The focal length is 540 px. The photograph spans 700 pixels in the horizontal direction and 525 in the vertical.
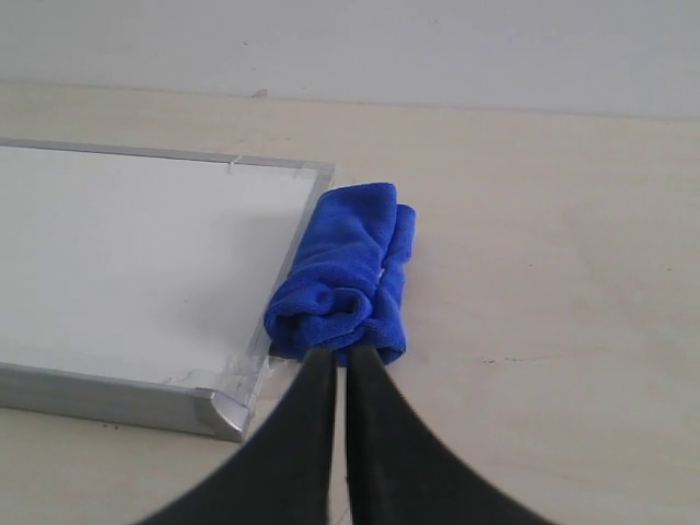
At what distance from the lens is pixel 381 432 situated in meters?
0.082

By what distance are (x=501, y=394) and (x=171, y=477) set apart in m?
0.192

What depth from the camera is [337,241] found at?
38.4cm

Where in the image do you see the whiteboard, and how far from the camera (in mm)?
(132, 252), 434 mm

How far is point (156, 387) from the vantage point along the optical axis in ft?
0.966

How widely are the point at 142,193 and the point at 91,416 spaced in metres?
0.243

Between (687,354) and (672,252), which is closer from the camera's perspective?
(687,354)

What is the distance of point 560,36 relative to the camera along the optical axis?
1.929 feet

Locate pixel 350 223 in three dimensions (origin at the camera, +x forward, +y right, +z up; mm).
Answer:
(403, 1, 12)

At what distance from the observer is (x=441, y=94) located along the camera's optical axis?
65.3cm

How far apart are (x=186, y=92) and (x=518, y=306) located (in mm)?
517

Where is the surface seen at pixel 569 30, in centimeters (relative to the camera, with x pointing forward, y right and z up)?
(58.2, 23.6, 22.4)

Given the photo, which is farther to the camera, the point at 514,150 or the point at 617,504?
the point at 514,150

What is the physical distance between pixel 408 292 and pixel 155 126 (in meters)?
0.384

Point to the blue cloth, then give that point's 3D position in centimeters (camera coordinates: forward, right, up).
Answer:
(345, 275), at (34.3, -0.2, -2.3)

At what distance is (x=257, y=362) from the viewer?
1.117 feet

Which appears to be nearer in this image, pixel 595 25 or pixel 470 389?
pixel 470 389

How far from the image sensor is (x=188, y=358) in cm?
34.5

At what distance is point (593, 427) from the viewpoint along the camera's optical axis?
30.8 centimetres
